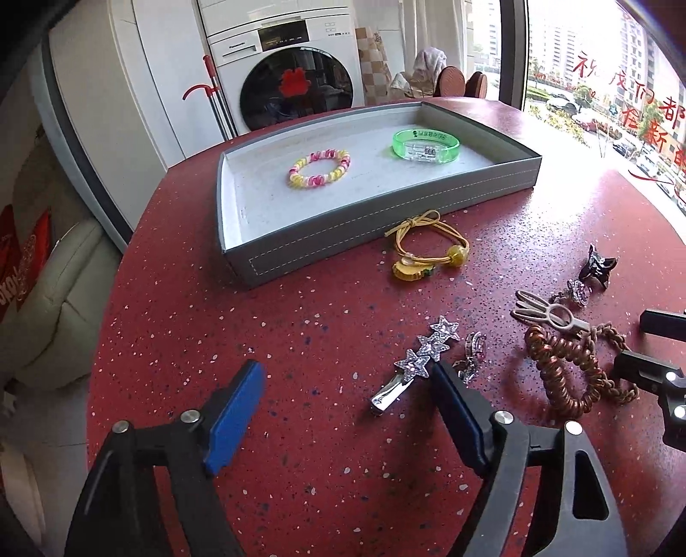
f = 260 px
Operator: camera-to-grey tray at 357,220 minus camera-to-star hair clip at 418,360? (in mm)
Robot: ~36 mm.
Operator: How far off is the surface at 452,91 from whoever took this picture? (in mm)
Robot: ~655 mm.
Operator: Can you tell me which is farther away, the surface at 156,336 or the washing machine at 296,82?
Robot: The washing machine at 296,82.
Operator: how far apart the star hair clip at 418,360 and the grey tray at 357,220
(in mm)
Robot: ~91 mm.
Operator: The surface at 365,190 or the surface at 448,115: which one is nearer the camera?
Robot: The surface at 365,190.
